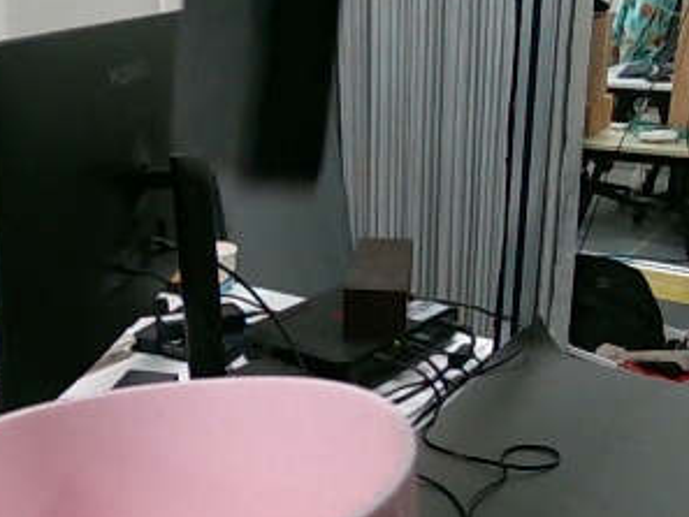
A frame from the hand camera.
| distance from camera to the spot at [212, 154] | 6 inches. |
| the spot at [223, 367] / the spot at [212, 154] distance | 34 inches. |
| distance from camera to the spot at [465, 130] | 49 inches. |
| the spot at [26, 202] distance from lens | 28 inches. |
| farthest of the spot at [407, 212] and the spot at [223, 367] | The spot at [407, 212]. |
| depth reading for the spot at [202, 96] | 6 inches. |
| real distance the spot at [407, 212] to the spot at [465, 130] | 7 inches. |
